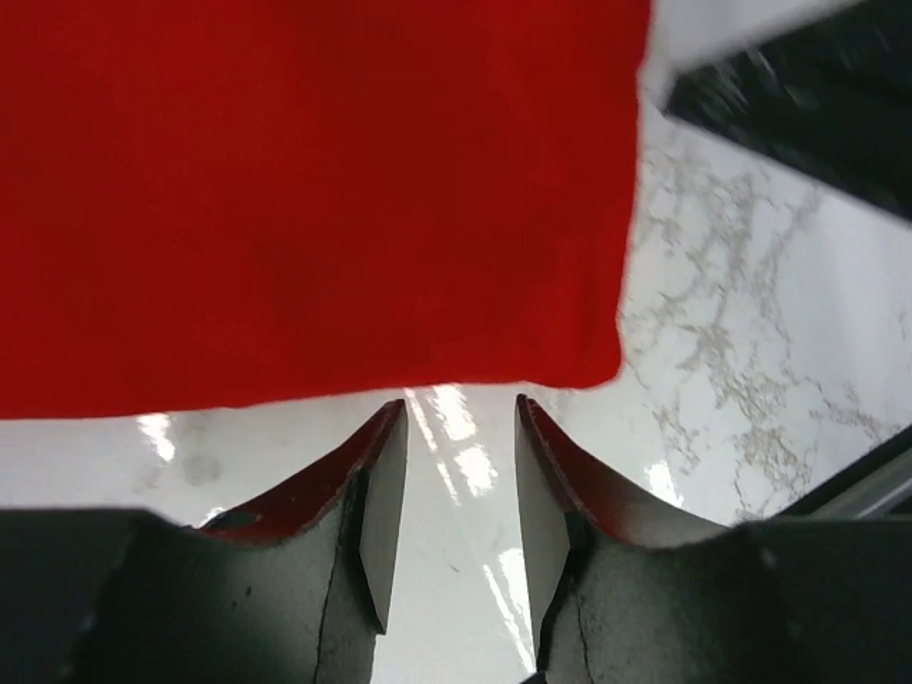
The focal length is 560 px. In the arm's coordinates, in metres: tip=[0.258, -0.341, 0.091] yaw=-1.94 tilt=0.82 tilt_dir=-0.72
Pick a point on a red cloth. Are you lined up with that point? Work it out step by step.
Red cloth: pixel (267, 200)
Where the gripper would land, going straight down: (406, 379)
Error right in the picture ≈ -0.045 m
Error up in the picture ≈ 0.061 m
Picture right, in the arm's axes = (cos(yaw), sin(yaw)) = (cos(-1.94), sin(-1.94)) = (-0.361, -0.933)
Picture up, in the arm's axes = (-sin(yaw), cos(yaw)) = (0.933, -0.361)
Move = error right × picture right + error up × picture up = -0.045 × (-0.361, -0.933) + 0.061 × (0.933, -0.361) = (0.073, 0.020) m
Goal = tip + move = (0.258, -0.341) + (0.073, 0.020) = (0.331, -0.321) m
Length of the move = √(0.073² + 0.020²) = 0.076 m
Lined up (within 0.02 m)? 0.076 ≥ 0.02, so no
